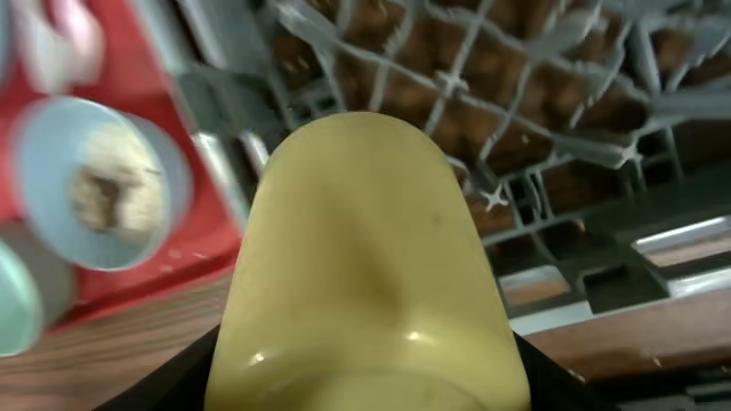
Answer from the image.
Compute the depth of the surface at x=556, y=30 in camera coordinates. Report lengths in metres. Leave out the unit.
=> 0.210
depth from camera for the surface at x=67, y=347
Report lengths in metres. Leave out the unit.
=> 0.361
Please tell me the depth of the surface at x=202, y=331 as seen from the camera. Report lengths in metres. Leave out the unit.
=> 0.323
